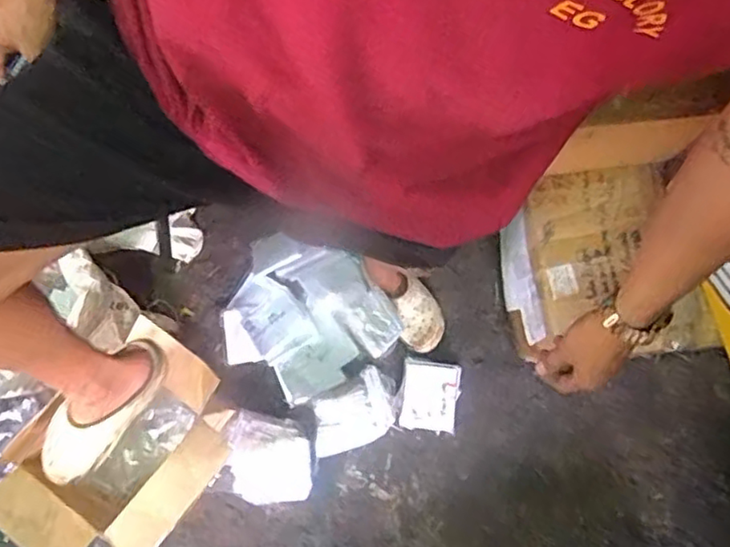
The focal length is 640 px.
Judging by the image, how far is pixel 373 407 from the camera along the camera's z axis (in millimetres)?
1291

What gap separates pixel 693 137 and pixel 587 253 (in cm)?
27.0

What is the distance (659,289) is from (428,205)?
214 millimetres

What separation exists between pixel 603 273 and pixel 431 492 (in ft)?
1.926

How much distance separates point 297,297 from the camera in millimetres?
1400

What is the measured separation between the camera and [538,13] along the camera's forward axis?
0.931 feet

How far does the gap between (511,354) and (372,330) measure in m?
0.335

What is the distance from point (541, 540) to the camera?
1.356m

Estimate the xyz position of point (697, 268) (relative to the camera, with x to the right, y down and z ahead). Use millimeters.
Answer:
(275, -4, 533)

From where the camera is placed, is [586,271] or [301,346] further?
[301,346]

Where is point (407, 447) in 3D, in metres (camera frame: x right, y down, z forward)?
(0.091, 0.375, 1.385)

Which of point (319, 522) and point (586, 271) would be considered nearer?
point (586, 271)

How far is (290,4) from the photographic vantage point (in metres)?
0.342

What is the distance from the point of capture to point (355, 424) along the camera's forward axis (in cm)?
128.8

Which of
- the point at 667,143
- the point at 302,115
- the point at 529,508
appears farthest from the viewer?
the point at 529,508

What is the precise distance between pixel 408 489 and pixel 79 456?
2.245ft

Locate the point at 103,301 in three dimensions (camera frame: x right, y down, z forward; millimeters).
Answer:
(-490, 52, 1205)

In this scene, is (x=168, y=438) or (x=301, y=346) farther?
(x=301, y=346)

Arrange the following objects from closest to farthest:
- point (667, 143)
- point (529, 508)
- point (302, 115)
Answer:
point (302, 115) < point (667, 143) < point (529, 508)

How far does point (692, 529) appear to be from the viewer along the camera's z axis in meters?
1.332

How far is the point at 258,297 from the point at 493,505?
67.3 cm

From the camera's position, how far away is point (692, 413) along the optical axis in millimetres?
1420

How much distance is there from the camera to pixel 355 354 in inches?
53.76
